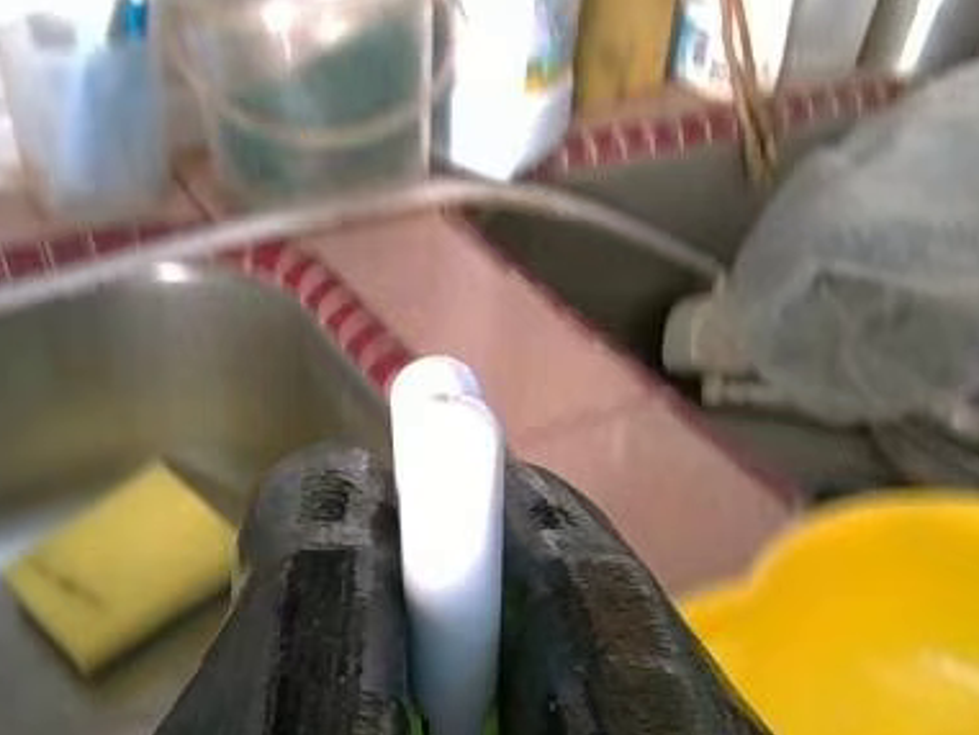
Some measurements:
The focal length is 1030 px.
Side to side, the width of the yellow sponge at (145,556) is about 9 cm.
